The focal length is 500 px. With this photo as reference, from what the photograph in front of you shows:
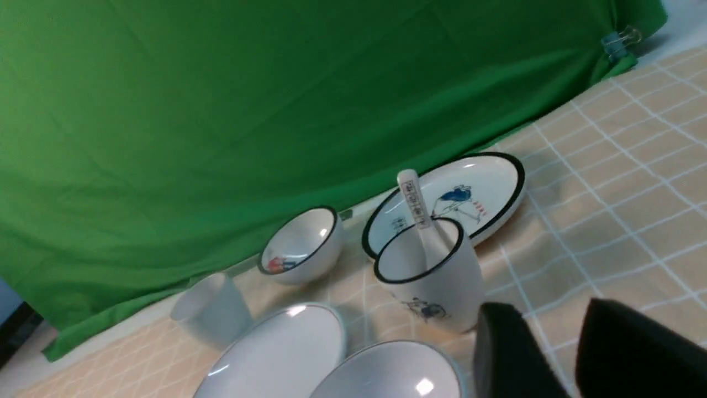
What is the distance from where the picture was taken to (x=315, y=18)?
609mm

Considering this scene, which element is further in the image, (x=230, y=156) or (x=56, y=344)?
(x=56, y=344)

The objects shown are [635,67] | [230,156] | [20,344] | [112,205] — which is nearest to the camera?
[635,67]

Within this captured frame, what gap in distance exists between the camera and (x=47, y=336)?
39.72 inches

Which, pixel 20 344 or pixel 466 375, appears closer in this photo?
pixel 466 375

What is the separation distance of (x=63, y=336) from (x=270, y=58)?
1.992 ft

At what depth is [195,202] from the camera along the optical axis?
0.753 m

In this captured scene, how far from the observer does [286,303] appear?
0.585 m

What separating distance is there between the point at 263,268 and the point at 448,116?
0.990ft

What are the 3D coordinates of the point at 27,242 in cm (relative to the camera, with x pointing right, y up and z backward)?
(-54.7, -5.6, -81.9)

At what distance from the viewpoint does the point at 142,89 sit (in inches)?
26.55

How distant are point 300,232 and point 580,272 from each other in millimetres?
342

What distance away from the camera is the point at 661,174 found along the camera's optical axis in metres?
0.431

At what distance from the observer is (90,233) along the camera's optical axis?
80.0cm

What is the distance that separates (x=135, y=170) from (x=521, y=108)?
54.7 cm

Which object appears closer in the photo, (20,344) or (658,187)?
(658,187)

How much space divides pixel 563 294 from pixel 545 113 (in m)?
0.329

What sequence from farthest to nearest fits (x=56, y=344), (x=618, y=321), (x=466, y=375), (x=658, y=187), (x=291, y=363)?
(x=56, y=344), (x=291, y=363), (x=658, y=187), (x=466, y=375), (x=618, y=321)

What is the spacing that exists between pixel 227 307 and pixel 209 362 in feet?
0.291

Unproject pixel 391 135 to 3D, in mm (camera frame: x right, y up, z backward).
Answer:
(37, 97, -666)

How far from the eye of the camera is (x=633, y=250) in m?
0.377

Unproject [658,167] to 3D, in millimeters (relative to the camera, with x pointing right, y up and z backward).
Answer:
(258, 36, -440)

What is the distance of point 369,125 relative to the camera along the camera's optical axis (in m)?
0.668
